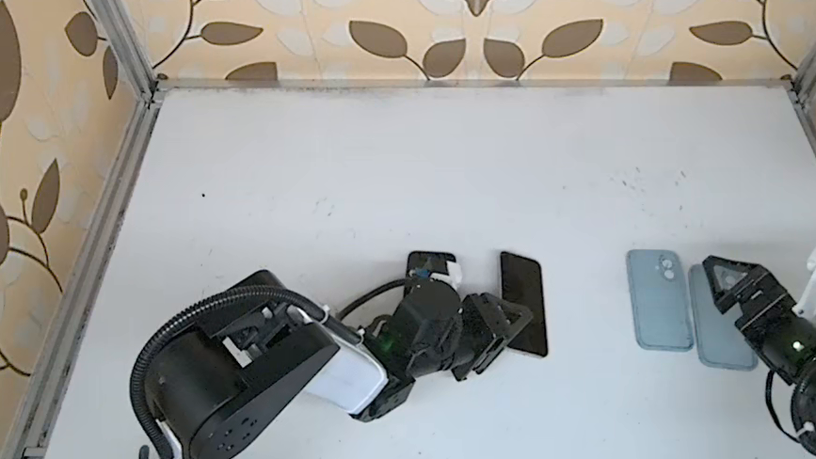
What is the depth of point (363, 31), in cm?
118.3
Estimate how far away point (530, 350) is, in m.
0.889
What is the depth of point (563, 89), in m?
1.227
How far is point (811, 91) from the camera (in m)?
1.234
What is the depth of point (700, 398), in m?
0.895
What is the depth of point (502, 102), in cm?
120.7
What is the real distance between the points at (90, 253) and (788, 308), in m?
0.967
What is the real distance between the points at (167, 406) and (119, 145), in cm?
81.7
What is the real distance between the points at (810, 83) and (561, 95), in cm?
43.9
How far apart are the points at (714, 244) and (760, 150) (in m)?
0.220
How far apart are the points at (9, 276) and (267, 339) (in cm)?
53.4
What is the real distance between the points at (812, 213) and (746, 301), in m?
0.416
